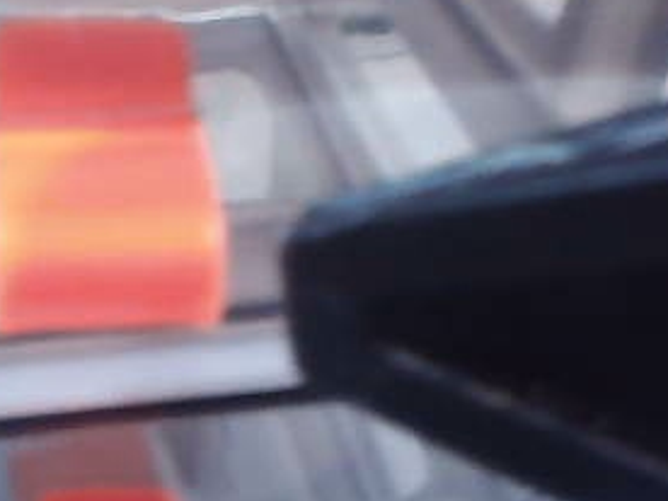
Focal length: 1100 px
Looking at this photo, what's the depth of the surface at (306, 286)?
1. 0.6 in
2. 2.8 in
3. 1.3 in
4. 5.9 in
2
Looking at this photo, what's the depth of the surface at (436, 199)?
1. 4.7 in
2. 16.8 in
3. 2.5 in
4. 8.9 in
3
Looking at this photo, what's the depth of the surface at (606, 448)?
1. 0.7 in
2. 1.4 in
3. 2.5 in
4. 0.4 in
3
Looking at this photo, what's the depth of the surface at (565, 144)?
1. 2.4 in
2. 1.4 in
1
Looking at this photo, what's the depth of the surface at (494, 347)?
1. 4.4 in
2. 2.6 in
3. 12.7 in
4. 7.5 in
2
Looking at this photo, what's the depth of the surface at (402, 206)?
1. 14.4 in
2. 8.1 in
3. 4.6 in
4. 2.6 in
4
